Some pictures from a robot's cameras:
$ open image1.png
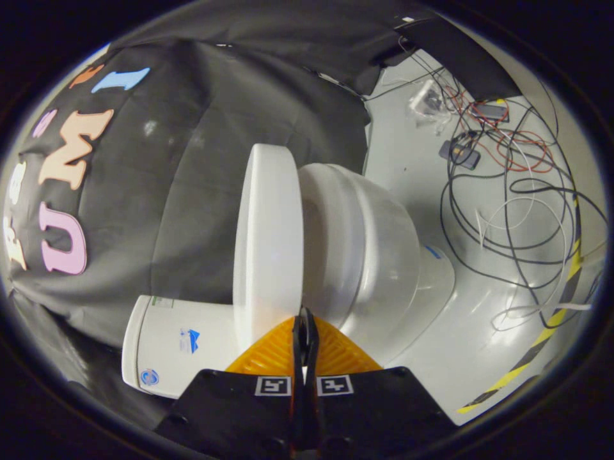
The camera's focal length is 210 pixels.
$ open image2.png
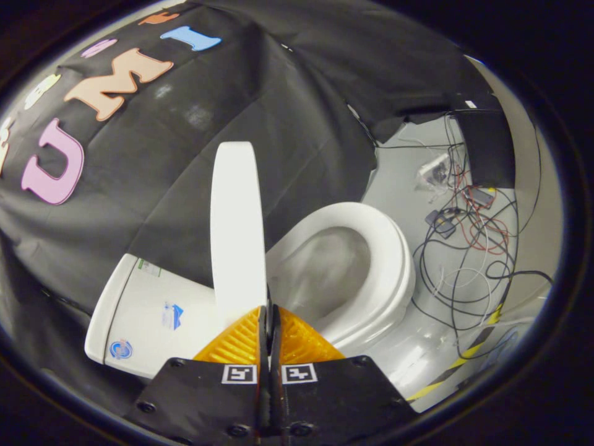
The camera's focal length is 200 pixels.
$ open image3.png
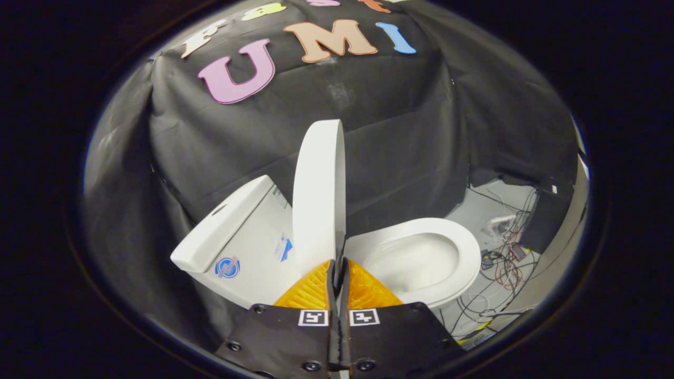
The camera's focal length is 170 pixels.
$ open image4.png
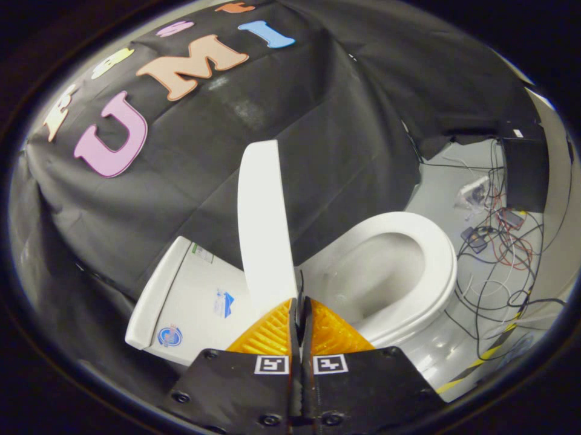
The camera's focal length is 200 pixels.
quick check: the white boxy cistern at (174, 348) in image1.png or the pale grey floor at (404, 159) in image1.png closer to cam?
the white boxy cistern

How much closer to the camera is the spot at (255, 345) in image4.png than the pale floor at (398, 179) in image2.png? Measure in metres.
0.789 meters

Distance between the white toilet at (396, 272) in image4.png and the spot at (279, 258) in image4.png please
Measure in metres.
0.380 meters

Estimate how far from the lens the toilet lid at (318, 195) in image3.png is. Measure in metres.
0.131 meters

